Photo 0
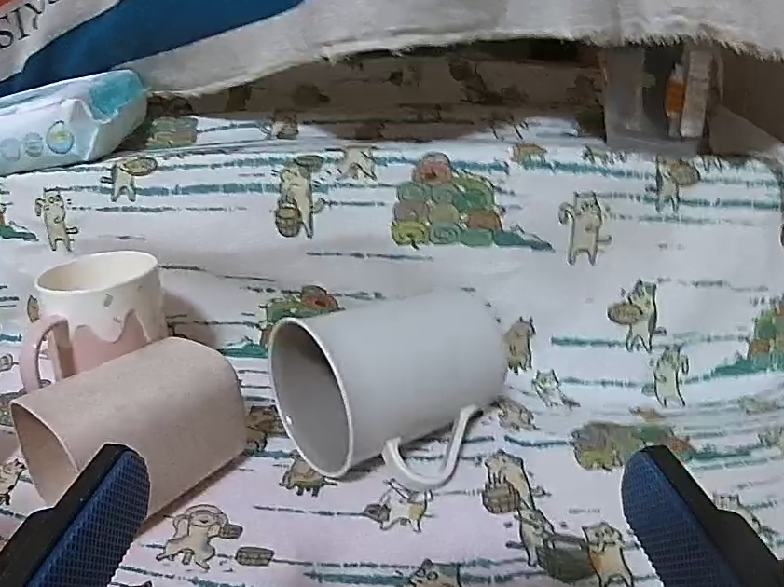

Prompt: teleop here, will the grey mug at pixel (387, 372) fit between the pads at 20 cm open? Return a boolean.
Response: True

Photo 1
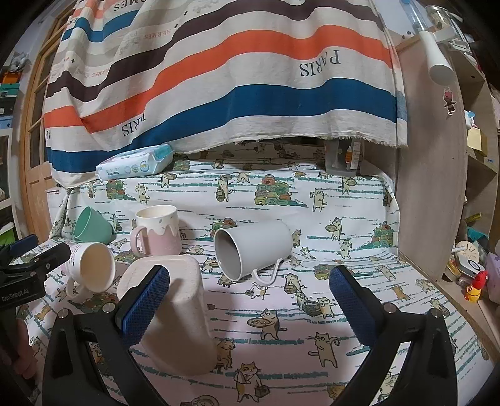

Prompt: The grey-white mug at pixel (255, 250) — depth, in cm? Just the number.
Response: 26.8

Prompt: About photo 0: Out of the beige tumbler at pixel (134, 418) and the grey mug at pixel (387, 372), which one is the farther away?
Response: grey mug

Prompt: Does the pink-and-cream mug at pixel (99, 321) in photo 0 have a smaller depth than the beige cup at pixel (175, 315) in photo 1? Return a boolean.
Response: False

